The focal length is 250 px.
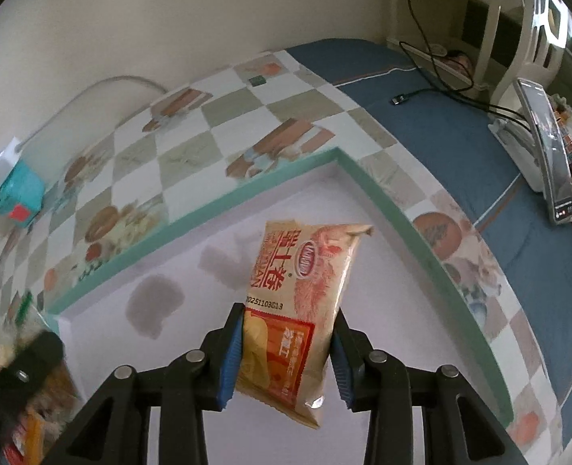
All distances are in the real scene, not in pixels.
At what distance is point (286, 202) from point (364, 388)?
0.467 ft

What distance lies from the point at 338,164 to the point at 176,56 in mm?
314

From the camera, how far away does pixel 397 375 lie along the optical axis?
6.1cm

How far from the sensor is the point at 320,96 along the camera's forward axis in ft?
0.817

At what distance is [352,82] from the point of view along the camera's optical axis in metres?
0.263

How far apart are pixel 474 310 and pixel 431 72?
353mm

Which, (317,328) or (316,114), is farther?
(316,114)

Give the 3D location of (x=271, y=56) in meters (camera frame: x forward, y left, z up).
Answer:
(0.302, 0.020, 0.264)

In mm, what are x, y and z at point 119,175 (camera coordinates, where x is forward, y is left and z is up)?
(238, 196, 70)

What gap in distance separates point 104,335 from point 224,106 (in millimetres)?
271

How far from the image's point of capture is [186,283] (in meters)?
0.163

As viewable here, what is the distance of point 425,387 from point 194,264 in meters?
0.159

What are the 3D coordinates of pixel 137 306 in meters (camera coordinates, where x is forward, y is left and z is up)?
(0.158, 0.114, -0.055)

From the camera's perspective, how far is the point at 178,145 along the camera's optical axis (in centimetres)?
24.1

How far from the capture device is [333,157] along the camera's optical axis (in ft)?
0.578

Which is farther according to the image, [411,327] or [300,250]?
[411,327]

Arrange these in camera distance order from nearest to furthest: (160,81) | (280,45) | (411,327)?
(411,327) → (160,81) → (280,45)

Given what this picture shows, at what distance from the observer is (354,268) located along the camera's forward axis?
0.154 meters

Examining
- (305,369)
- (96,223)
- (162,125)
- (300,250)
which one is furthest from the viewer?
(162,125)

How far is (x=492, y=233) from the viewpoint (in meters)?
0.154

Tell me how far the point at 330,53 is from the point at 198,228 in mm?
350

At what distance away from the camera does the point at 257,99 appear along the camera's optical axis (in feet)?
0.855

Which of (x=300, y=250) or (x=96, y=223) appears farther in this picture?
(x=96, y=223)
